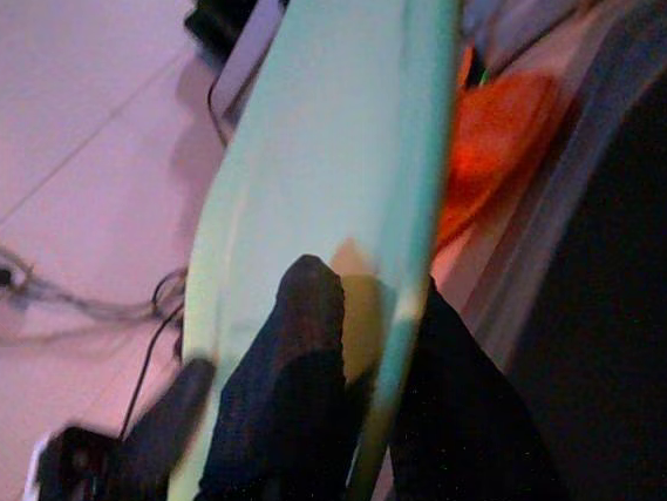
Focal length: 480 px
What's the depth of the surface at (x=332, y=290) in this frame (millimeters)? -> about 79 millimeters
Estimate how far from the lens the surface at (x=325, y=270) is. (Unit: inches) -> about 3.4 inches
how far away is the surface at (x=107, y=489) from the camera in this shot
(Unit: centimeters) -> about 20.3 centimeters
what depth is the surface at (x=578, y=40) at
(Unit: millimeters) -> about 356 millimeters
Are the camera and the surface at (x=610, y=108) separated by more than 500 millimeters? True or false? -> false
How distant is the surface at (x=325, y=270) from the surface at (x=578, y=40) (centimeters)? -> about 36.8 centimeters
